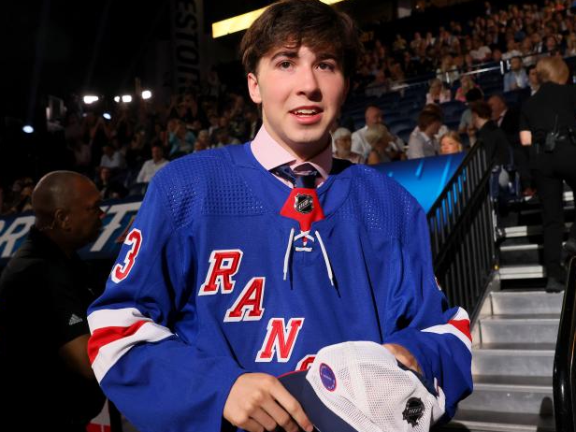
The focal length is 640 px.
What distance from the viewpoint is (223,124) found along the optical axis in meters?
11.2

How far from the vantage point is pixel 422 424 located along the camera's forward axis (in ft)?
3.28

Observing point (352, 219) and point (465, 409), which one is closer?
point (352, 219)

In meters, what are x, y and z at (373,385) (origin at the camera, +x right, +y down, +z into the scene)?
(0.13, 0.26, 0.97)

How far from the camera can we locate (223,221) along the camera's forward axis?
1.20 meters

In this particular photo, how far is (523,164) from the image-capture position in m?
6.76

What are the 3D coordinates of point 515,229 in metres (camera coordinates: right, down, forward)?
(2.34, 0.14, 6.71)

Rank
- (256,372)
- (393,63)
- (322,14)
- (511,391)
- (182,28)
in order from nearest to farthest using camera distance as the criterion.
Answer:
(256,372), (322,14), (511,391), (393,63), (182,28)

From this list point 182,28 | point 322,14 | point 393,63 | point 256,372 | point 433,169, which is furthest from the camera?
point 182,28

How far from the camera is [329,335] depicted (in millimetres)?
1165

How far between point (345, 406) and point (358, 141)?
6908 mm

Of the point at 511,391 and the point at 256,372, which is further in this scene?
the point at 511,391

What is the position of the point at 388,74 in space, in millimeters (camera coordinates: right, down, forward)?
(2335, -3306, 15034)

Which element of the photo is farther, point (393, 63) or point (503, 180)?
point (393, 63)

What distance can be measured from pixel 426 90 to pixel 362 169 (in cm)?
1216

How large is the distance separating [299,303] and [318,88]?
41 centimetres

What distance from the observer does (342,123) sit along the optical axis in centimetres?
870

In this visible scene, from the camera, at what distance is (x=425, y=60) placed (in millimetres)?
15732

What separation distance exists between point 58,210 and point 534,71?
527cm

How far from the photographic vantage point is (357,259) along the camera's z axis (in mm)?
1243

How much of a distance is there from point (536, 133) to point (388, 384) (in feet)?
16.1

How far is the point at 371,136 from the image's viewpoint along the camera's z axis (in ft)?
24.9

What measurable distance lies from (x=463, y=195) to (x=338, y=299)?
4903 millimetres
